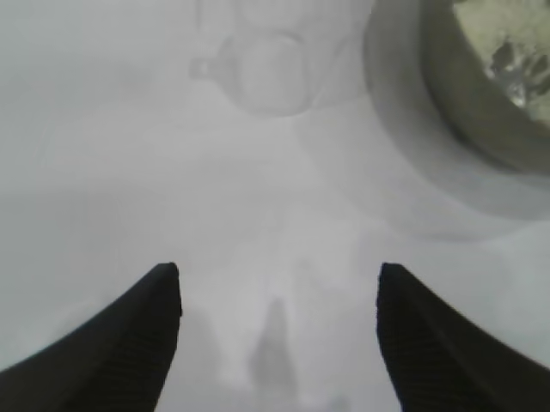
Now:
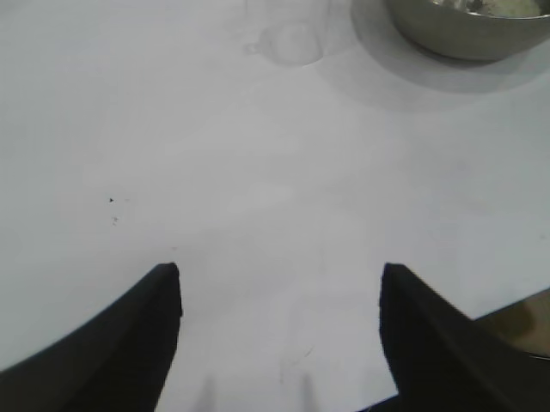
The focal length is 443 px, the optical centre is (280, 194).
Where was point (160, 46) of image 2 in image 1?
[60, 33]
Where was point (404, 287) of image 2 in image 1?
on the gripper
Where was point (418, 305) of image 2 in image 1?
on the gripper
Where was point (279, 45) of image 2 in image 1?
[251, 72]
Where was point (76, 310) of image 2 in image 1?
out of view
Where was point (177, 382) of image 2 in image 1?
out of view
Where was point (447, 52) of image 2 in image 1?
[496, 154]
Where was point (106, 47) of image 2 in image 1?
out of view
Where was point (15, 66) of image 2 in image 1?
out of view
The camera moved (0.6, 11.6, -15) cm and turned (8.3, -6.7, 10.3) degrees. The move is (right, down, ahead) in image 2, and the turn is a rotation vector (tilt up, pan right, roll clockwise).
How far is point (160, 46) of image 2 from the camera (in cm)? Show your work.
Same point in image 1: (60, 33)
Lens distortion: small
Without the rotation = (60, 33) rotated by (-8.3, 6.7, -10.3) degrees = (110, 142)
Parallax in y = 142 - 46 = 96 px
Pixels from centre = 142 - 194 = -52 px
Depth = (focal length × move down - pixels from centre × move ahead) / parallax = (443 × 11.6 - (-52) × (-15)) / 96 = (5138.8 - 780) / 96 = 4358.8 / 96 = 45.4 cm
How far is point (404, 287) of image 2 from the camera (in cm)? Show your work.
Same point in image 1: it moves with the camera, so can't triangulate
Estimated depth ≈ 10.5 cm
